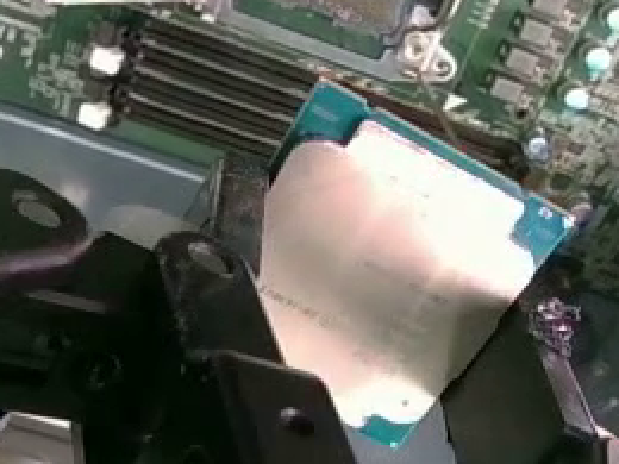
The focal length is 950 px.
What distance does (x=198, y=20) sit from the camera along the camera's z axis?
1.043 feet

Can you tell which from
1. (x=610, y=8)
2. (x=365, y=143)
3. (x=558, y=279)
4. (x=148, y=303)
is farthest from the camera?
(x=558, y=279)

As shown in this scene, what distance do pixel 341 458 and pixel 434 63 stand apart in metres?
0.25

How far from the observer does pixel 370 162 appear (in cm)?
14.2

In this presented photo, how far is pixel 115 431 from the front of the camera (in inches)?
4.21

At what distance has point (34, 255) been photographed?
98mm

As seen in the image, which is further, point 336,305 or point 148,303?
point 336,305

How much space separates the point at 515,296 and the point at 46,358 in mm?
74

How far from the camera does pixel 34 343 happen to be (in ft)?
0.34

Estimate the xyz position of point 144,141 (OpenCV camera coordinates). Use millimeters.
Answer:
(-59, -32, 339)

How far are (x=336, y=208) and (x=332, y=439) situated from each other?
0.203 ft

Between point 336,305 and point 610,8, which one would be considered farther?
point 610,8

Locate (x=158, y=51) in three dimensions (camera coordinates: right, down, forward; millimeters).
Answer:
(-50, -60, 322)

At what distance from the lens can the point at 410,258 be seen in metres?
0.14

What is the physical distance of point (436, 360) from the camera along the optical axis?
0.486 ft

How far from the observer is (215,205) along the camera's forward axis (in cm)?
13.3

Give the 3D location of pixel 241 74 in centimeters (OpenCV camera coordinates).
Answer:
(-2.3, -5.3, 32.7)

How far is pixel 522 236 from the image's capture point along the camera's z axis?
0.14 m

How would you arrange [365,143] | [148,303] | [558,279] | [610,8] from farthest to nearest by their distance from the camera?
[558,279], [610,8], [365,143], [148,303]

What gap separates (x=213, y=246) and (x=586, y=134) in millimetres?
247

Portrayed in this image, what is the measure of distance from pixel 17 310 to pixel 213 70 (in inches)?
9.21

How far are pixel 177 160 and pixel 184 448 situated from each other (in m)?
0.26

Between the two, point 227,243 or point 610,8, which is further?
point 610,8
